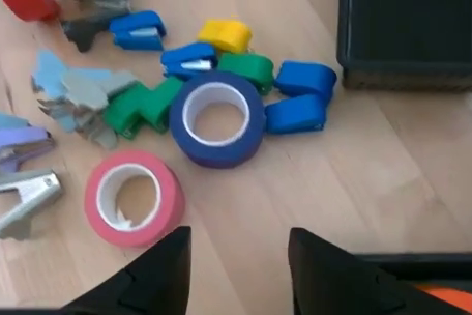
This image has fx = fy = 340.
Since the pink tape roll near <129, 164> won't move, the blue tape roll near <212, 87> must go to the left in the image to meet it.
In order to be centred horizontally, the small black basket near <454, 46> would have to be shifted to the left.
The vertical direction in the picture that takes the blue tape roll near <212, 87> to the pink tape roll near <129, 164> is down.
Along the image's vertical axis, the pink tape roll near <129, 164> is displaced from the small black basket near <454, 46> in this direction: down.
